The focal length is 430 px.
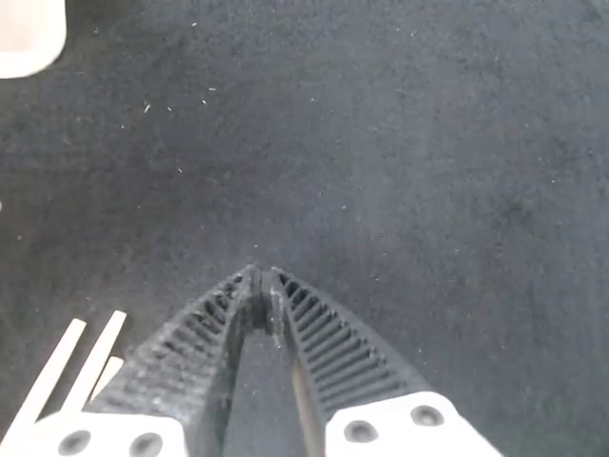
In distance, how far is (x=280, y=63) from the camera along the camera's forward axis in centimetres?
17.1

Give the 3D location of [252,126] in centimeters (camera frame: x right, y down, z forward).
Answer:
(-1.8, -3.7, 16.5)

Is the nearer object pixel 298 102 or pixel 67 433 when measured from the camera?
pixel 67 433

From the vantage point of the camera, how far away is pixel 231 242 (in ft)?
0.510

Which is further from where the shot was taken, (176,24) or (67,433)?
(176,24)

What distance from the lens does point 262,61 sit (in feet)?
0.561

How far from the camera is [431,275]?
0.155 meters

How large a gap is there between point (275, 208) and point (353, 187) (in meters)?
0.030

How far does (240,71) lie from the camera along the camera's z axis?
0.170 meters

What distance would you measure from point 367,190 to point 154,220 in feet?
0.258

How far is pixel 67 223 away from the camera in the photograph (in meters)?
0.155

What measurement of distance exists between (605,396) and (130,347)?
0.163 meters

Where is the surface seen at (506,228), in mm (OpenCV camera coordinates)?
(76, 2, 160)

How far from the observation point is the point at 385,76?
171 mm

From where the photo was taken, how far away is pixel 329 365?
0.094 meters

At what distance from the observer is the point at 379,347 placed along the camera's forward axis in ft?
0.320

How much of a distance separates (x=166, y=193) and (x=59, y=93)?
0.058 m

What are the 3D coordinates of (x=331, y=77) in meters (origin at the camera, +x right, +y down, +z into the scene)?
(0.013, -0.057, 0.170)

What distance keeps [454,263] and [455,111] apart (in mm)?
59

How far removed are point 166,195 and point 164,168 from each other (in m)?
0.010
